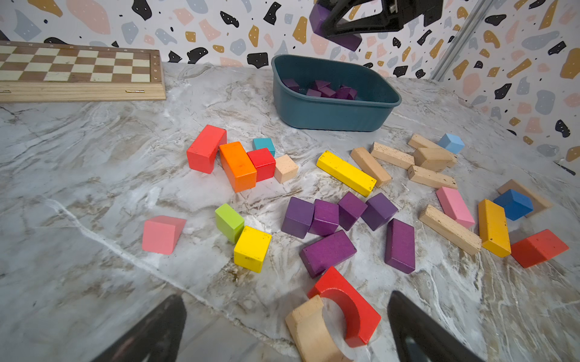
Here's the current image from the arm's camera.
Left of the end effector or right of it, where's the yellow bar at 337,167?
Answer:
Hmm, right.
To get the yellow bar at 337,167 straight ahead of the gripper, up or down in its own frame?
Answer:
For pointing at the yellow bar at 337,167, the required vertical shift in the gripper's own frame is down.
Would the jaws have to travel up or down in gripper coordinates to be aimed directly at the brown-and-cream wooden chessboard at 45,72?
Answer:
Go up.
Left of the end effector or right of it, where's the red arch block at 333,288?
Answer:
Hmm, right.
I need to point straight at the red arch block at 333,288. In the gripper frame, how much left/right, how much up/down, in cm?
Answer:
The gripper should go 4.2 centimeters to the right and 7.2 centimeters down.
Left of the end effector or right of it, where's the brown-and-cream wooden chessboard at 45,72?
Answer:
Hmm, left.
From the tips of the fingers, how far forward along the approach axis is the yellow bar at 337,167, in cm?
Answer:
About 22.7 centimeters, forward only.
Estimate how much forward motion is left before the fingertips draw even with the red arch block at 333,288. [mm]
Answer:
Around 64 millimeters to go.
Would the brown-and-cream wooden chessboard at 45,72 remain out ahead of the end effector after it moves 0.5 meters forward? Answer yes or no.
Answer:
No.
